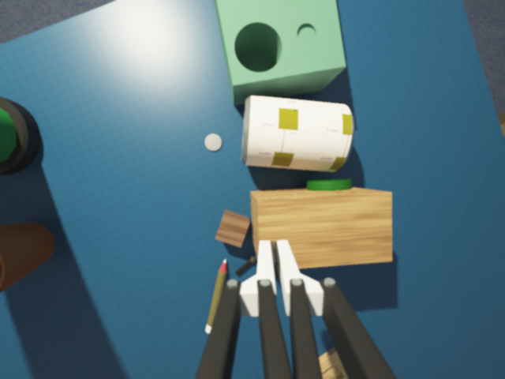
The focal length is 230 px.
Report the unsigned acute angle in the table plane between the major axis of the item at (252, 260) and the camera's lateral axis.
Roughly 40 degrees

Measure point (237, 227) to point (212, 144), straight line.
Roughly 10.6 centimetres

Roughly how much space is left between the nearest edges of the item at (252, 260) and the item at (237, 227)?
Roughly 2.4 centimetres

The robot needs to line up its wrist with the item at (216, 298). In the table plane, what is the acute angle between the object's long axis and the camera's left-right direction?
Roughly 78 degrees

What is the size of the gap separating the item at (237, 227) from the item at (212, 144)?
Roughly 7.5 centimetres

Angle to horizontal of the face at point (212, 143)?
Roughly 0 degrees

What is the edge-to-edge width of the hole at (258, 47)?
Roughly 4.6 centimetres

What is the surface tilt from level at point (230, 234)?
Roughly 0 degrees

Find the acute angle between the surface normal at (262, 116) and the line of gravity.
Roughly 14 degrees

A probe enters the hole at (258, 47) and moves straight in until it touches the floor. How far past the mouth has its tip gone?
Roughly 5.1 centimetres

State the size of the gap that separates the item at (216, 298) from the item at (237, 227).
Roughly 2.8 centimetres

